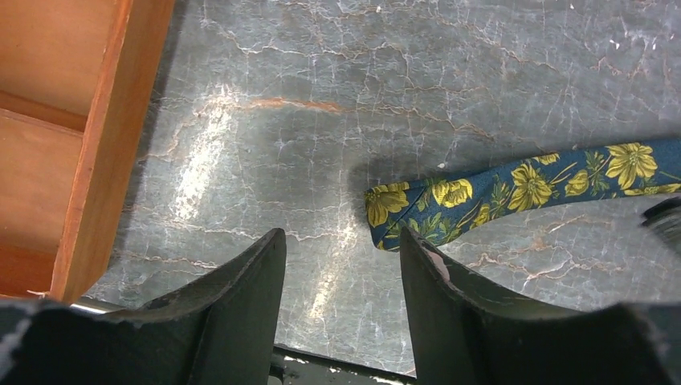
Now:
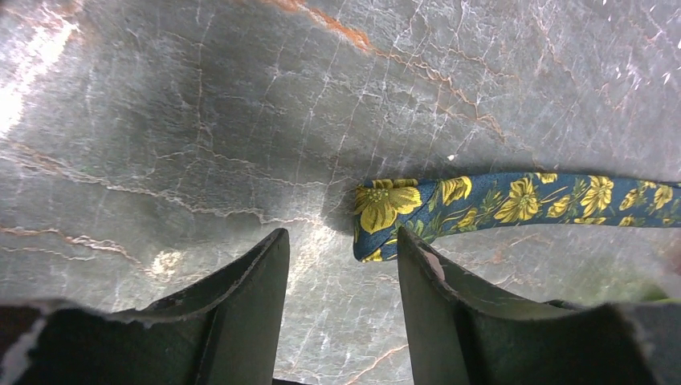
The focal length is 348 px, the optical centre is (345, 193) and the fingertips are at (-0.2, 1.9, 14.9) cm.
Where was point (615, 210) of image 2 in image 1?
[675, 174]
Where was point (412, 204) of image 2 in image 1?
[399, 203]
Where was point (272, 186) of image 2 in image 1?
[299, 214]
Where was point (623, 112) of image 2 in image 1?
[649, 74]
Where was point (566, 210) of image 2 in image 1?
[589, 185]
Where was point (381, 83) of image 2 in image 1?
[356, 129]
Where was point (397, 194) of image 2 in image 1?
[385, 195]
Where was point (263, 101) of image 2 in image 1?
[277, 163]
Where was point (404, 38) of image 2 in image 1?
[363, 94]
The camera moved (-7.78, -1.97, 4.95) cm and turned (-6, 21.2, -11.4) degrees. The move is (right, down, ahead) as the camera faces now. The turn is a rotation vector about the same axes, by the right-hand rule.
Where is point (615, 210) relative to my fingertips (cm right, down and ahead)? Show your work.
In image 1: (675, 174)
Lens distortion: small
With the camera's turn undone = (675, 174) rotated by (6, -21.2, 11.4) degrees = (490, 186)
Parallax in x = 490 - 615 = -125 px
Pixels from centre = 490 - 345 = 145 px
Depth = (focal length × move right - pixels from centre × move ahead) / parallax = (348 × (-7.78) - 145 × 4.95) / (-125) = (-2707.44 - 717.75) / (-125) = -3425.19 / (-125) = 27.4 cm
Right of the camera ≈ 21.5 cm
Down from the camera ≈ 1.4 cm
From the fingertips = (right, down, depth) - fingertips = (21.5, 1.4, 27.4) - (-0.2, 1.9, 14.9) = (21.7, -0.5, 12.5) cm
Would closing now pinch that exact spot? no
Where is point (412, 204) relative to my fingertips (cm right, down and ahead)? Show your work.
In image 1: (399, 203)
Lens distortion: small
With the camera's turn undone = (399, 203) rotated by (6, -21.2, 11.4) degrees = (270, 164)
Parallax in x = 270 - 412 = -142 px
Pixels from centre = 270 - 345 = -75 px
Depth = (focal length × move right - pixels from centre × move ahead) / parallax = (348 × (-7.78) - (-75) × 4.95) / (-142) = (-2707.44 - (-371.25)) / (-142) = -2336.19 / (-142) = 16.5 cm
Right of the camera = (x - centre x) × depth / focal length = (412 - 345) × 16.5 / 348 = 3.2 cm
Down from the camera = (y - centre y) × depth / focal length = (204 - 193) × 16.5 / 348 = 0.5 cm
From the fingertips = (right, down, depth) - fingertips = (3.2, 0.5, 16.5) - (-0.2, 1.9, 14.9) = (3.4, -1.4, 1.6) cm
Would closing now pinch that exact spot? no
